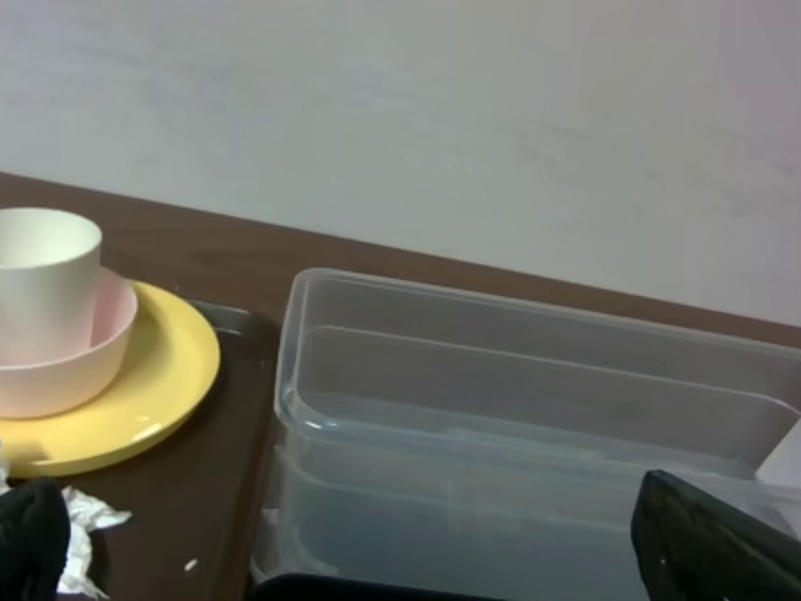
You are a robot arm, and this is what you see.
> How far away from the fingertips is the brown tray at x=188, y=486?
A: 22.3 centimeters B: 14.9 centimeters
A
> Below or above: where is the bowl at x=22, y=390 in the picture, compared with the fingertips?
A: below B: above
B
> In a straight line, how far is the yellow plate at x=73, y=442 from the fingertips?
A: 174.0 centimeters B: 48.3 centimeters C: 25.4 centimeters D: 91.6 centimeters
C
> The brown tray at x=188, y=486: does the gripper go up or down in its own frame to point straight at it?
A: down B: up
A
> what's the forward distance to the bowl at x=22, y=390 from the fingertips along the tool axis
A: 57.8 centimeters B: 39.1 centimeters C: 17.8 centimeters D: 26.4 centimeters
C
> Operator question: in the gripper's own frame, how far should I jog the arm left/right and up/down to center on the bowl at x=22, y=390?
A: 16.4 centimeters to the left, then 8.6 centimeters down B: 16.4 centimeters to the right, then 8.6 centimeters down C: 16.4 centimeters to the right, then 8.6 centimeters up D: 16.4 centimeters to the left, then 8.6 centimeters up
A
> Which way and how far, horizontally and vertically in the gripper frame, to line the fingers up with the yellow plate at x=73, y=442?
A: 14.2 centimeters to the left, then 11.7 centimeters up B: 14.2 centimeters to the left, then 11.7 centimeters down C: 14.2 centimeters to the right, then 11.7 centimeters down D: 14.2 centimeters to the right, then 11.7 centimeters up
B
